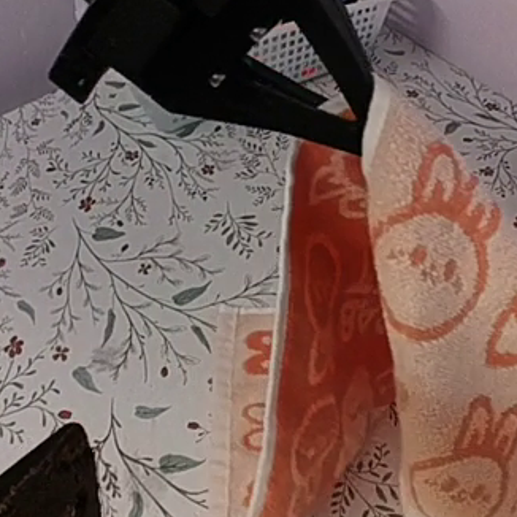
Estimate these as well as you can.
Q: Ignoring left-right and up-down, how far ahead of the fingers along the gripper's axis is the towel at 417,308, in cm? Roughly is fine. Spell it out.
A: Eight centimetres.
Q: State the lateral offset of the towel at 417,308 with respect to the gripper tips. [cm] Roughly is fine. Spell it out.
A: Right: three centimetres.
